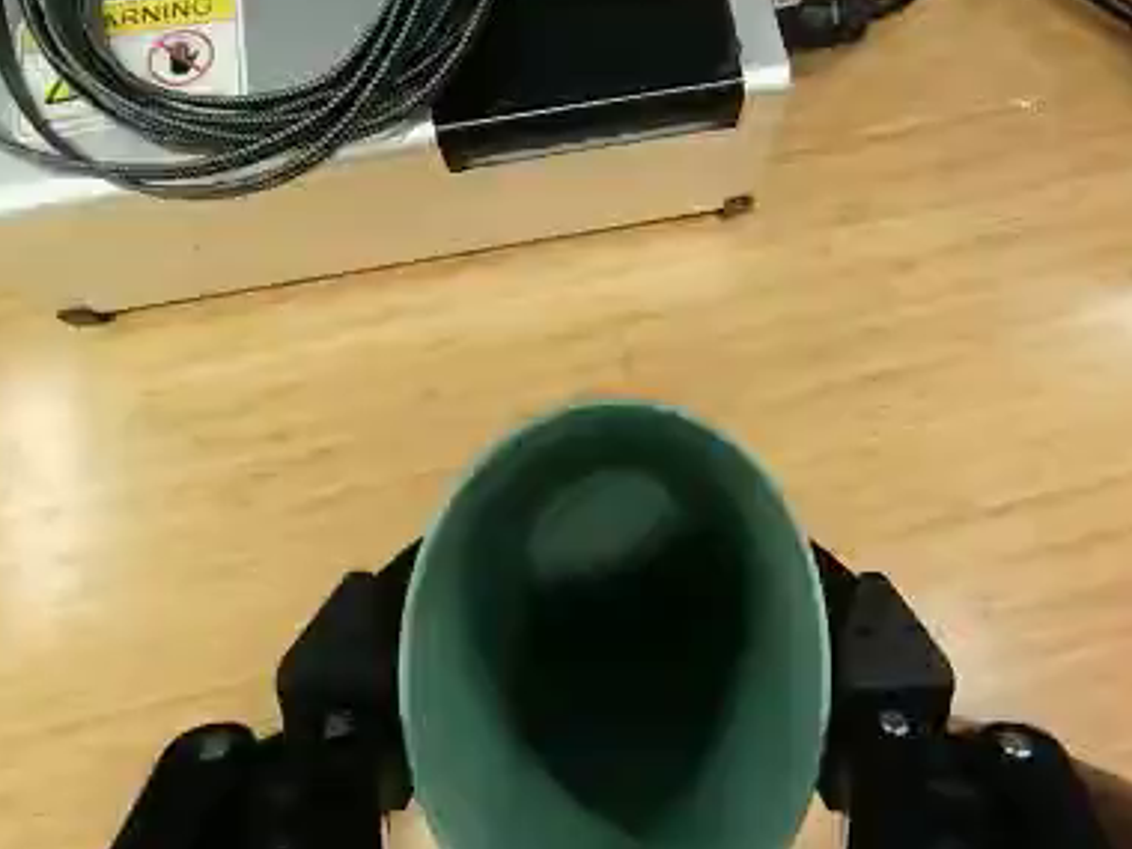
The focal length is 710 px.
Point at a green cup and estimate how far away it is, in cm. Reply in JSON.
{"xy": [570, 680], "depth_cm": 18.0}
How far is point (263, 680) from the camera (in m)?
0.325
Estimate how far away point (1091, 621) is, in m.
0.333
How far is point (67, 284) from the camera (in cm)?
32.3
